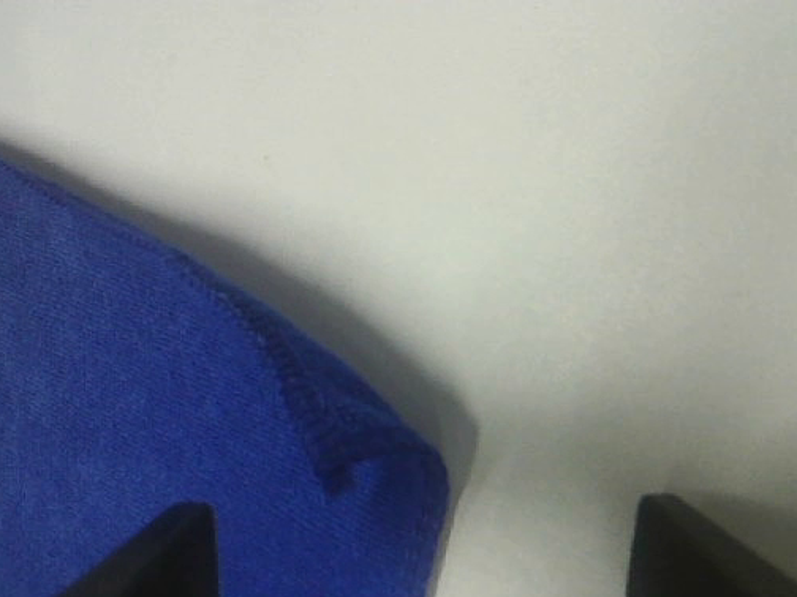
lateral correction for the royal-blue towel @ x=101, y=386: Left
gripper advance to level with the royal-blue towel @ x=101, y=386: 7.6 centimetres
